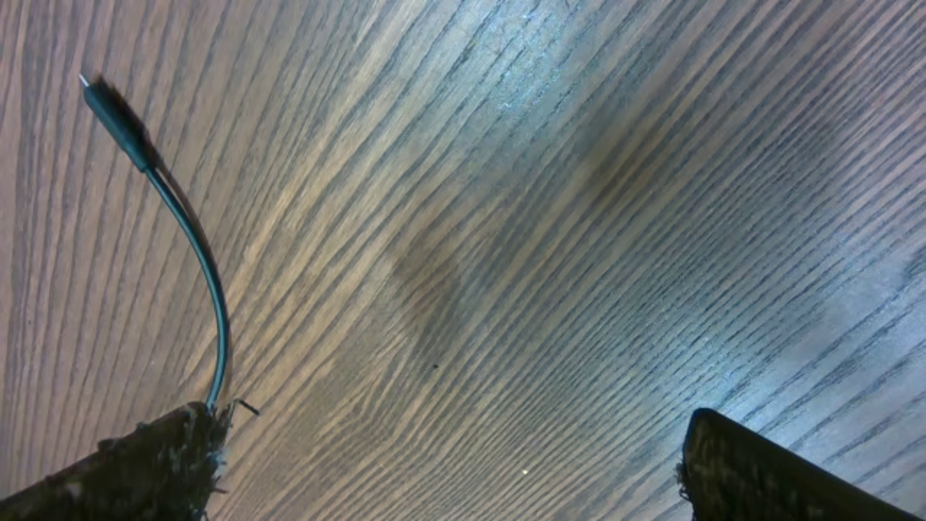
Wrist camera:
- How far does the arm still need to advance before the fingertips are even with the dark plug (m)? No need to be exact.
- 0.12 metres
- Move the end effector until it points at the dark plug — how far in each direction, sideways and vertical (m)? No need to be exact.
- left by 0.14 metres, up by 0.05 metres
